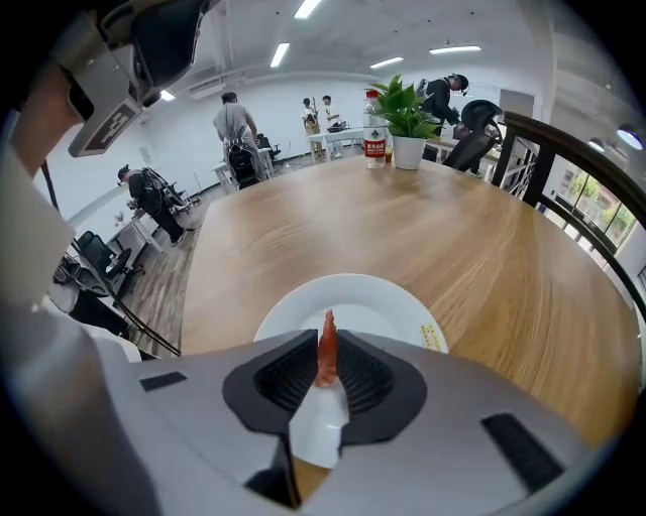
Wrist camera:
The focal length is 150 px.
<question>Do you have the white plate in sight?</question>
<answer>yep</answer>
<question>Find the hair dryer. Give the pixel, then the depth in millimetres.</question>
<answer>not visible</answer>
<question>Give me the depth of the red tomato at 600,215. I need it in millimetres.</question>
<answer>can't see any red tomato</answer>
